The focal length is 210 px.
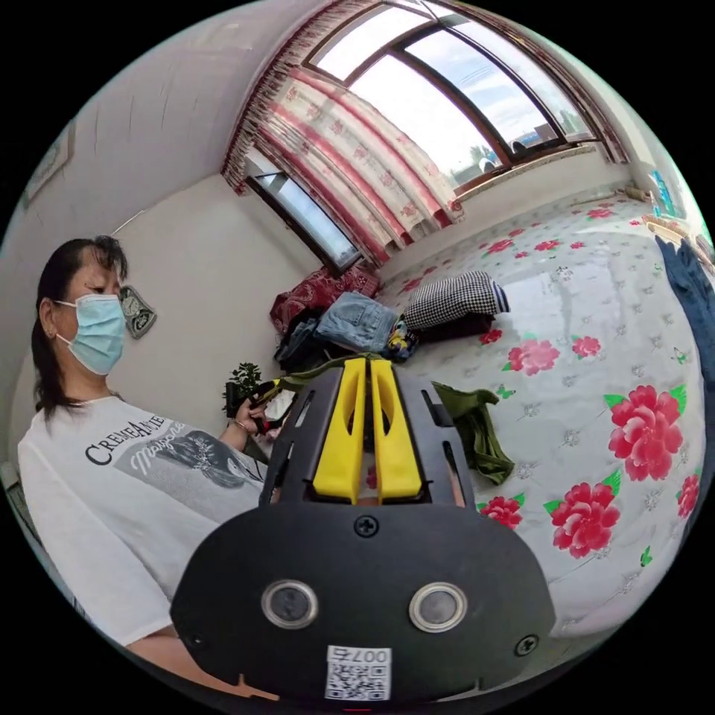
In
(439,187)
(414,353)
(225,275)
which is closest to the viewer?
(414,353)

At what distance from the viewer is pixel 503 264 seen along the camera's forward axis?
36.89 inches

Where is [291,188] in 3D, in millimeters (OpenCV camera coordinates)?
(-807, -2123, 1904)

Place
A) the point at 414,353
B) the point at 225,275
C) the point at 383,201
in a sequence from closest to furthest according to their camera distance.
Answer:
1. the point at 414,353
2. the point at 383,201
3. the point at 225,275

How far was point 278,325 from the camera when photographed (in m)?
2.081

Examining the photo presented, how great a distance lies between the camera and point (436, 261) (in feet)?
5.436

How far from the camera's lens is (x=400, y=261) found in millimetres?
1947

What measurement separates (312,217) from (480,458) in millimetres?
2667

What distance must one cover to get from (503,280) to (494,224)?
3.240ft

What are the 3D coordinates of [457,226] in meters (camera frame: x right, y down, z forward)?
(0.862, -1.200, 1.467)

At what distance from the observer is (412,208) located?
1.508m

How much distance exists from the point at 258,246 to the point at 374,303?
1.876 meters

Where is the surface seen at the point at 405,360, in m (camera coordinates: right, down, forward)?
(0.217, -0.022, 0.953)

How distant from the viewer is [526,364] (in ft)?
1.647

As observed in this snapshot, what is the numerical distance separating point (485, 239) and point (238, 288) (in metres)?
2.375

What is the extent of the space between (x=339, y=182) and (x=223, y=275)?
1509 millimetres

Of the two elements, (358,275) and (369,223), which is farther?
(358,275)

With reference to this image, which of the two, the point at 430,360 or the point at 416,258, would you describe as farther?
the point at 416,258

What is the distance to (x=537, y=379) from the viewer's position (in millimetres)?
449

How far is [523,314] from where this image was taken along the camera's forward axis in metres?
0.631

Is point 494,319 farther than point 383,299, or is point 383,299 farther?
point 383,299

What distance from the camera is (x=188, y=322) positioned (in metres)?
1.616

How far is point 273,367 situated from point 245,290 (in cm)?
88.3
